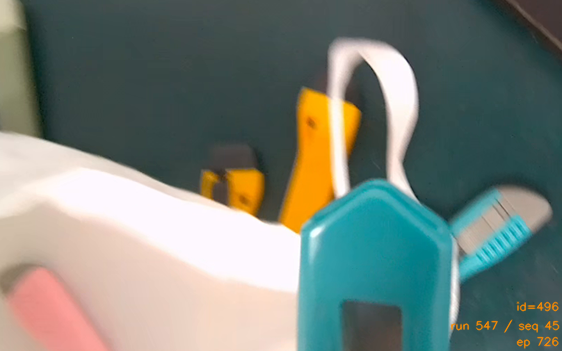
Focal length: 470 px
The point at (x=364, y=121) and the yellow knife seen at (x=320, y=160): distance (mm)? Around 43 millimetres
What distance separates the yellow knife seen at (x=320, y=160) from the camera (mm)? Around 311 millimetres
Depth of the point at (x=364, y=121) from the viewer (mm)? Around 321 millimetres
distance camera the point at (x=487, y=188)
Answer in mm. Around 294 millimetres
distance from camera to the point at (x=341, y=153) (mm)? Around 307 millimetres
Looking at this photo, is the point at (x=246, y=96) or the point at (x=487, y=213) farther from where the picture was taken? The point at (x=246, y=96)
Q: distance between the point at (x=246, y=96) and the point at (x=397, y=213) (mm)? Around 280 millimetres
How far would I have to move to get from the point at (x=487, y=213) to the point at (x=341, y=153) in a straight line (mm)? Around 100 millimetres
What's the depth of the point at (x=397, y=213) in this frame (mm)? Around 76 millimetres
